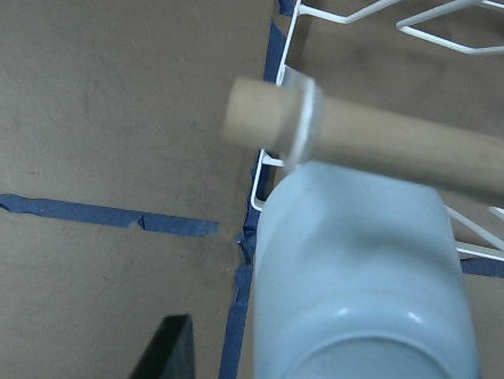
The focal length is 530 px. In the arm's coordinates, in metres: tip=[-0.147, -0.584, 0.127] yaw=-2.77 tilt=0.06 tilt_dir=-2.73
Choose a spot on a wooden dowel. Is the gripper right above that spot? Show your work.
Wooden dowel: at (460, 145)
Going straight down, the gripper lands at: (352, 328)
Error right in the picture ≈ 0.016 m
Error up in the picture ≈ 0.060 m
Picture right, in the arm's axes = (cos(yaw), sin(yaw)) = (cos(-2.77), sin(-2.77)) = (-0.932, -0.363)
Picture up, in the arm's axes = (-sin(yaw), cos(yaw)) = (0.363, -0.932)
Move = error right * picture right + error up * picture up = 0.016 * (-0.932, -0.363) + 0.060 * (0.363, -0.932) = (0.007, -0.062) m
Goal = tip + move = (-0.147, -0.584) + (0.007, -0.062) = (-0.140, -0.646) m
Distance to move = sqrt(0.007^2 + (-0.062)^2) = 0.062 m
Lined up (within 0.02 m)? 0.062 >= 0.02, so no
